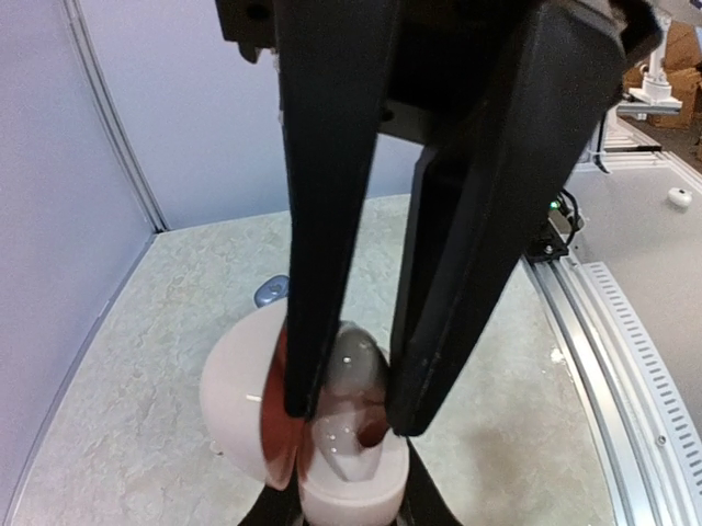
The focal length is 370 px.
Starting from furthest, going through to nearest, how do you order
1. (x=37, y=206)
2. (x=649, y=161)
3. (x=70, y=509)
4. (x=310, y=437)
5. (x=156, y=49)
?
(x=649, y=161) > (x=156, y=49) > (x=37, y=206) > (x=70, y=509) > (x=310, y=437)

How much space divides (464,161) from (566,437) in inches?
13.77

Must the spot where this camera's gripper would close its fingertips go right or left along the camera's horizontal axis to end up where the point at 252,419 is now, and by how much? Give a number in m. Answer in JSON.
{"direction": "left", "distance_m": 0.016}

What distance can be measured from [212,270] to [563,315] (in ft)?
1.820

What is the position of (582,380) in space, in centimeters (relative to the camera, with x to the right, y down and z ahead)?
(25.8, 13.4, 34.0)

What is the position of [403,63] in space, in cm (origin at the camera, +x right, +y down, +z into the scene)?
(1.3, -4.7, 8.1)

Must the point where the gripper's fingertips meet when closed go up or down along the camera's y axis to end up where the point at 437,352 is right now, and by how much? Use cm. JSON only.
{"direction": "up", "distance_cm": 3.8}

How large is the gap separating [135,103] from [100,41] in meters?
0.165

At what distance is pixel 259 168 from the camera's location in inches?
29.62

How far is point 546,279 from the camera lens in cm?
46.5

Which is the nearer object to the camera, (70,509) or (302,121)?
(302,121)

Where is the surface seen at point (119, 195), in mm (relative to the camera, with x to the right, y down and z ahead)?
(-500, -137, 704)

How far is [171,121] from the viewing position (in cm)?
68.2

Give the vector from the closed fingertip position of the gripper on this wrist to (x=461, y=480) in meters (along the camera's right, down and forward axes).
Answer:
(0.105, 0.154, 0.202)

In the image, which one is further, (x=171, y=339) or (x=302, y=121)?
(x=171, y=339)

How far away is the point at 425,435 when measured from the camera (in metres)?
0.339

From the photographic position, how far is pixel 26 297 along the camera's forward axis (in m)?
0.437

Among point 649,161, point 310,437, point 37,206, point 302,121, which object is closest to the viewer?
point 302,121

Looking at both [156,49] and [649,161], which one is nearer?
[156,49]

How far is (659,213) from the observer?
20.52 inches

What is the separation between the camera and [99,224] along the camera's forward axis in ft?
2.084

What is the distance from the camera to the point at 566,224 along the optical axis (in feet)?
1.791

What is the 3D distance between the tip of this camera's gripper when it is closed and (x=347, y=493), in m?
0.037

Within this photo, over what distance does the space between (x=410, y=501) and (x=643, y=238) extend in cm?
63.9

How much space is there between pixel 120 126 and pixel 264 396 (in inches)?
33.25

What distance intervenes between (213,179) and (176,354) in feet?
1.394

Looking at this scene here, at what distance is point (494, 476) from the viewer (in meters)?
0.289
